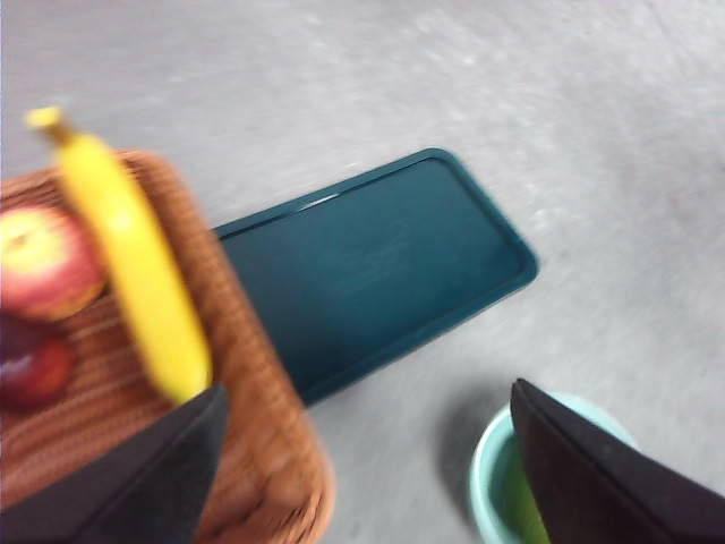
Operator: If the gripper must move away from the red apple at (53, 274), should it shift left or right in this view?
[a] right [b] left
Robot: a
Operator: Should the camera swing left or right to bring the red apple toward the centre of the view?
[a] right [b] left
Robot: b
